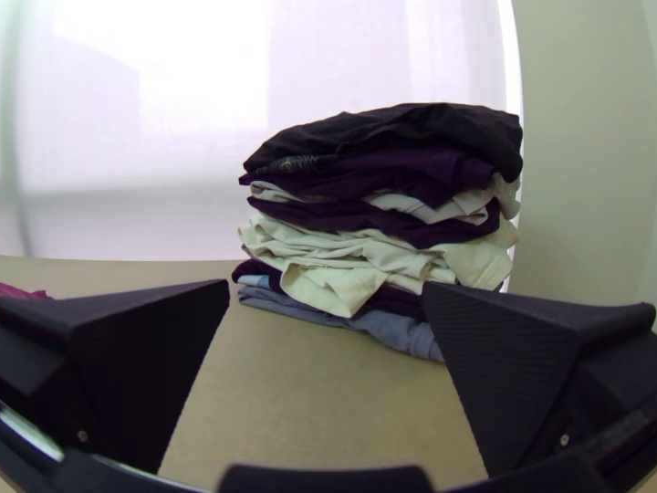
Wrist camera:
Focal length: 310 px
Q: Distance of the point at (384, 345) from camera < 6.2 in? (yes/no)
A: no
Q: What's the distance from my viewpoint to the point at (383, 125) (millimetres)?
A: 283 mm
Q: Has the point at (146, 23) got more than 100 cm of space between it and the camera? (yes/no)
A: no
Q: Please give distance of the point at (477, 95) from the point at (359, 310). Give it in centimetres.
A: 56.0 cm
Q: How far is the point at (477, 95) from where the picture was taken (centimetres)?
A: 58.3 cm
